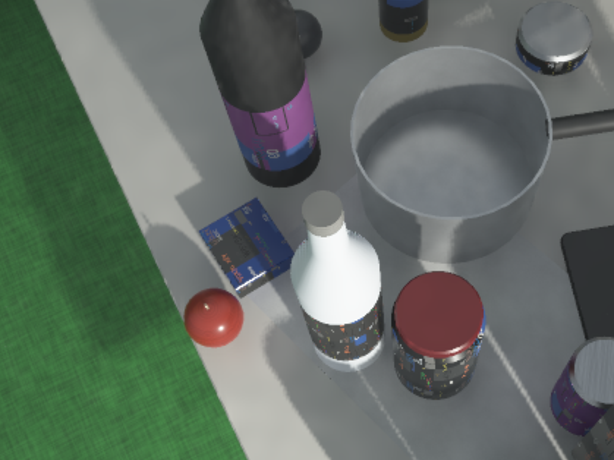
Who's closer to the camera, the can near (553,38) or the bottle near (260,73)? Reply in plain English. The bottle is closer to the camera.
Camera distance of the pot near (469,148)? In m, please. Reply in plain English. Close to 0.990 meters.
Which is nearer to the camera, would you say: point (8,151) or the box near (248,246)? Reply in plain English. The box near (248,246) is nearer the lens.
What's the distance to point (84,223) from the camera position? In m, please. Reply in plain English. 1.759 meters from the camera.
